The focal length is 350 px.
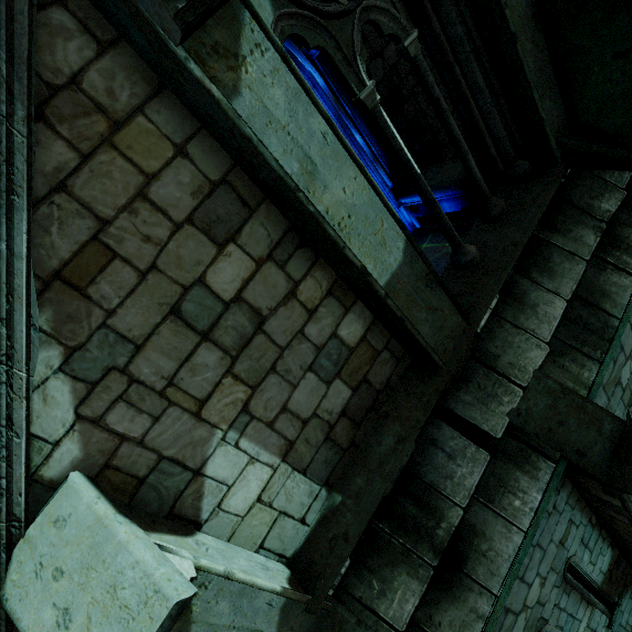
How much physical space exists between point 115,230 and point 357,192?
182 cm

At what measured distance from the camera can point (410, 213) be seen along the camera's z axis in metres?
7.35

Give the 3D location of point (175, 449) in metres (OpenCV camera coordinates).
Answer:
(-1.11, 1.05, 2.76)

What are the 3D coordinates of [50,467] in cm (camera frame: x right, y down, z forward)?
(-177, 101, 231)

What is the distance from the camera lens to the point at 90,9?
2.16 m

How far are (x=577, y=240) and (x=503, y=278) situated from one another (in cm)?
124

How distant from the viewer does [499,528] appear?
353 centimetres

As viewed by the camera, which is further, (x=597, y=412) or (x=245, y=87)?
(x=597, y=412)

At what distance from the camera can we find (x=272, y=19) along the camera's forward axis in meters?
2.77

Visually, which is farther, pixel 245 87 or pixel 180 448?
pixel 180 448

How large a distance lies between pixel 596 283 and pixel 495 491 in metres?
2.76

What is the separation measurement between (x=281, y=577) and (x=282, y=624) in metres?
0.33

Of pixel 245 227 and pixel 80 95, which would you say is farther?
pixel 245 227

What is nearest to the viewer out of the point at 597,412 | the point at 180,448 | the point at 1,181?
the point at 1,181

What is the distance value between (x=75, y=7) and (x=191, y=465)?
3196 millimetres

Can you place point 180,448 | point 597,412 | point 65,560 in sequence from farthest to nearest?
point 597,412
point 180,448
point 65,560

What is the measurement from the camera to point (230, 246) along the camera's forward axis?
2.80 metres

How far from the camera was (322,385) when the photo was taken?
348cm

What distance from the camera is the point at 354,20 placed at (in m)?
3.15

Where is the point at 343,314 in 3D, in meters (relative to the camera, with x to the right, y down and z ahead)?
(0.26, -0.01, 3.50)

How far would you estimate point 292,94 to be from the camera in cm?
249

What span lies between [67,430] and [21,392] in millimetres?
381

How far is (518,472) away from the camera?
3682 mm
